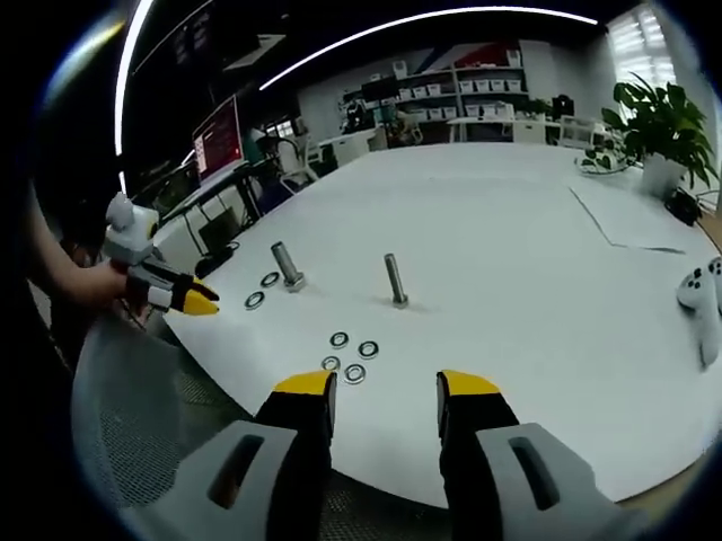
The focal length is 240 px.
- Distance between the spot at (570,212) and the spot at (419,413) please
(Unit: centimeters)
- It's about 40.3 cm.
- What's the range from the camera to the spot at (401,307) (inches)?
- Depth: 9.6 in.
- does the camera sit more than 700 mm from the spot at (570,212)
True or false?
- false
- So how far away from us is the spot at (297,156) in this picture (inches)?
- Roughly 91.3 in.
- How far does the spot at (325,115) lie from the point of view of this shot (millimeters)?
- Roughly 4985 mm.
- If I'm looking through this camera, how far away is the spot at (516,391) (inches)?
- The depth is 5.5 in.
